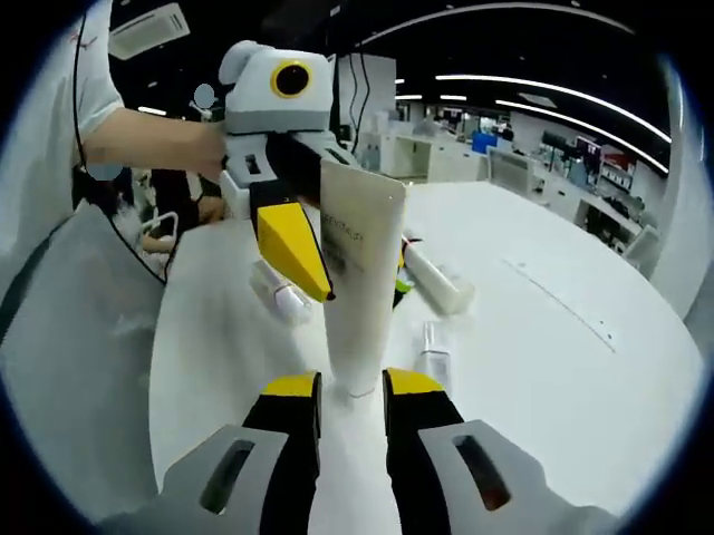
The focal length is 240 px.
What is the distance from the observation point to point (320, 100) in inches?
5.43

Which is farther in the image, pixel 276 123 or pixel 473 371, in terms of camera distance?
pixel 473 371

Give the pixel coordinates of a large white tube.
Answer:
[437, 281]

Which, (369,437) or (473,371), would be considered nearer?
(369,437)

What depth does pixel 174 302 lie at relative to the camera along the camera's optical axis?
0.945ft

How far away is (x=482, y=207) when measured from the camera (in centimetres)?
61.0

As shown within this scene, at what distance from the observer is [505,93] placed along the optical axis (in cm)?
351.5

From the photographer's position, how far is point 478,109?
416.1 cm

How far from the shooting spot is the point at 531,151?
3.88 m

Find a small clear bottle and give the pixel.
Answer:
(434, 354)

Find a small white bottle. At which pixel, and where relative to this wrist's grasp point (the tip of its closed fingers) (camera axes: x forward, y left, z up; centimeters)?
(281, 295), offset (14.1, 9.5, 2.3)

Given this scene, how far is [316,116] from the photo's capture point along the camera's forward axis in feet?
0.48

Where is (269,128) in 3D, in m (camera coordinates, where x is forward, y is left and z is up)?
(0.140, 0.059, 0.100)

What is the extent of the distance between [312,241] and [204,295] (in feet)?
0.96

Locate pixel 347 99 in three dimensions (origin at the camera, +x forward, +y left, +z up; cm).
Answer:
(374.6, 9.8, 328.5)

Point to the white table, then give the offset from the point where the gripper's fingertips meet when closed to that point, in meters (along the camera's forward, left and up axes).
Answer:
(536,368), offset (0.067, -0.201, -0.060)

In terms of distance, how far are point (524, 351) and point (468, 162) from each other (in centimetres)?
254.1

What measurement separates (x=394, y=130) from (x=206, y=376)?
12.570 feet

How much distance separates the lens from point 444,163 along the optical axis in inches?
97.97

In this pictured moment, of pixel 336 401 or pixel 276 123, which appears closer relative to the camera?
pixel 276 123

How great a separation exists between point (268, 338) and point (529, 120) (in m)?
6.37
